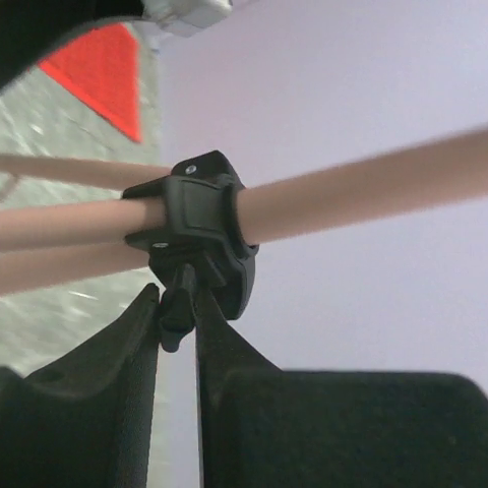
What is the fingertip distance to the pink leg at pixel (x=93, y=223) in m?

0.040m

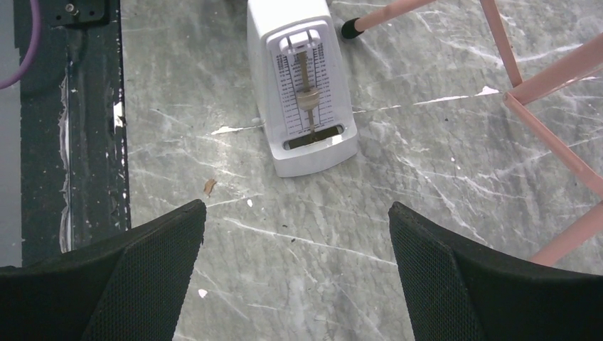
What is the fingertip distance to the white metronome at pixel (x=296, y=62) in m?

0.083m

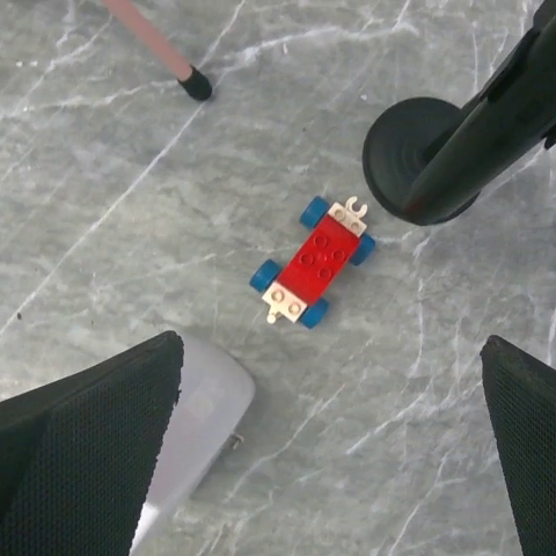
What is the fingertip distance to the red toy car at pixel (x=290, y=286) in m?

0.222m

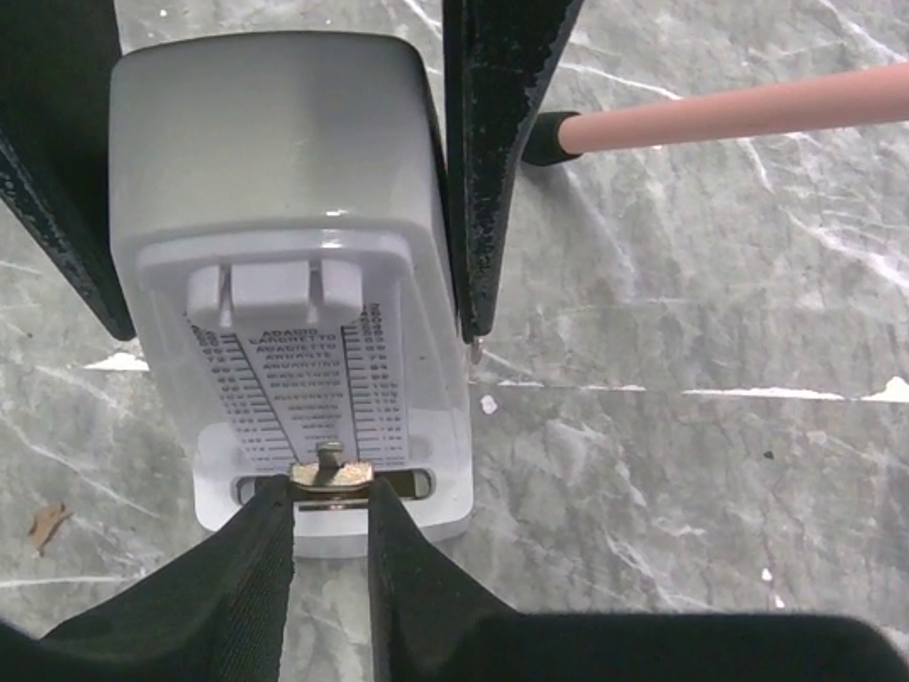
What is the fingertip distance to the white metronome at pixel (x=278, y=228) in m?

0.075m

